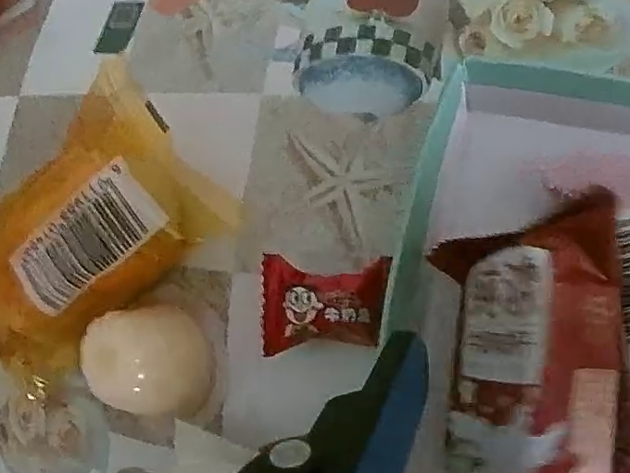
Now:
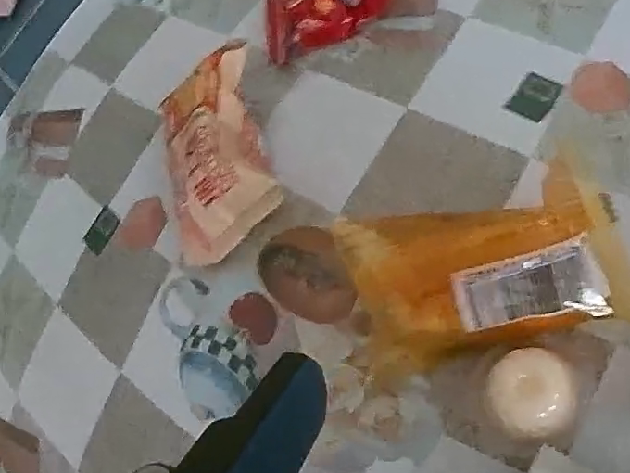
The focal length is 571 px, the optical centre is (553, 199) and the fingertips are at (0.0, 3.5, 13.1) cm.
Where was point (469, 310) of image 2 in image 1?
[37, 292]
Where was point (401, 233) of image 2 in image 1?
out of view
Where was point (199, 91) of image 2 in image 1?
out of view
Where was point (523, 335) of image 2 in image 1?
[119, 298]
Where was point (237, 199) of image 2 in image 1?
out of view
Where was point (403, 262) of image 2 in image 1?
out of view
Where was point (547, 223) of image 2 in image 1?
[76, 163]
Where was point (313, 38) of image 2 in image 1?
out of view
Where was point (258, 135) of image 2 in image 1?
out of view
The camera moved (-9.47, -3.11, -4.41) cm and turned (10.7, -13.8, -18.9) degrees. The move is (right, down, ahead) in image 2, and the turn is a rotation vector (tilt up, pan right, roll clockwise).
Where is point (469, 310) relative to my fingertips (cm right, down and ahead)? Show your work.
Match in image 1: (37, 292)
Lens distortion: too large to triangulate
Estimated depth: about 18.4 cm
Right of the camera: about -2.8 cm
Down from the camera: about 3.7 cm
From the fingertips = (right, down, depth) - fingertips = (-2.8, 3.7, 18.4) - (0.0, 3.5, 13.1) = (-2.8, 0.2, 5.3) cm
Between the fingers? no
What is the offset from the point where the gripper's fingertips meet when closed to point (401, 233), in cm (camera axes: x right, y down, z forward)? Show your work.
Match in image 1: out of view, so can't triangulate
Estimated depth: about 19.4 cm
Right of the camera = (x - centre x) * depth / focal length = (401 - 553) * 19.4 / 571 = -5.2 cm
Down from the camera = (y - centre y) * depth / focal length = (233 - 199) * 19.4 / 571 = 1.2 cm
From the fingertips = (right, down, depth) - fingertips = (-5.2, 1.2, 19.4) - (0.0, 3.5, 13.1) = (-5.2, -2.3, 6.3) cm
Between the fingers? no
